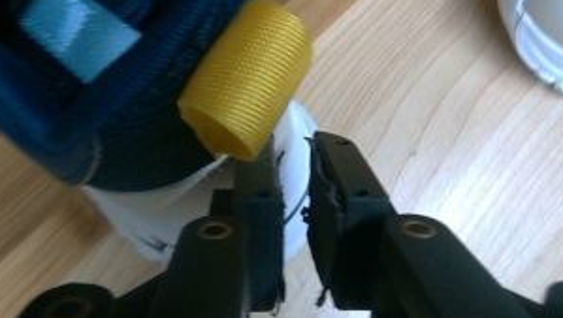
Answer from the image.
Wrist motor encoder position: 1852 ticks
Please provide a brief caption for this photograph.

Black gripper near a navy padded item

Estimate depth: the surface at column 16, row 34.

11.1 cm

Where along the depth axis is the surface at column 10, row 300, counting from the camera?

15.2 cm

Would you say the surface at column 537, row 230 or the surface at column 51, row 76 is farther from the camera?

The surface at column 537, row 230

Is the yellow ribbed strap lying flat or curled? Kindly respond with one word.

Curled

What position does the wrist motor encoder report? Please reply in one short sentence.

The wrist motor encoder reports a position of 1852 ticks.

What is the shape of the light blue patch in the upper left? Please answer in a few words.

Roughly rectangular

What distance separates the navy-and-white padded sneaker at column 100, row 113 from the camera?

10.8 cm

